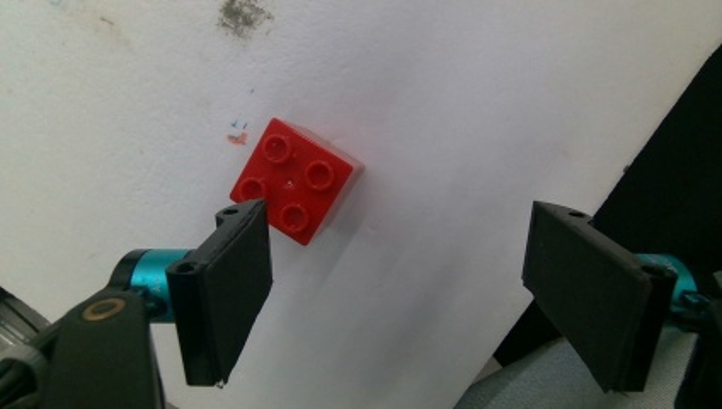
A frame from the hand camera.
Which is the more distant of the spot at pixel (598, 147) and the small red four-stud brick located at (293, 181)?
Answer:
spot at pixel (598, 147)
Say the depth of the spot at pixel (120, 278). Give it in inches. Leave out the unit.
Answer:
3.0
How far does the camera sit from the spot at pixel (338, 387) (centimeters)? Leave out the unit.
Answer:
16.0
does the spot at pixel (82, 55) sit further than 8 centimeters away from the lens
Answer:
yes
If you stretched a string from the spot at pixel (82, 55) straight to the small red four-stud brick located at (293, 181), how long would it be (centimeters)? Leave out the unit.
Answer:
12.8
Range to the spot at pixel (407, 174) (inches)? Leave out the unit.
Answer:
5.9
